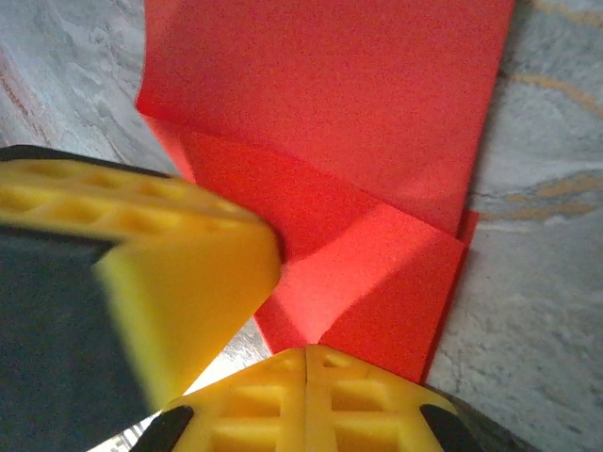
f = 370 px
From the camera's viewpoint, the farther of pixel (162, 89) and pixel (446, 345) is pixel (162, 89).
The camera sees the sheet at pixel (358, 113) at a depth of 66 mm.
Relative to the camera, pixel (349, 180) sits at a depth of 71 mm.
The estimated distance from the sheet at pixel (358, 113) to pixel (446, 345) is 45 mm.
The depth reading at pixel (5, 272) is 55 mm.
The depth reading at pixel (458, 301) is 63 mm.
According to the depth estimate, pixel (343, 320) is 81 mm from the camera.
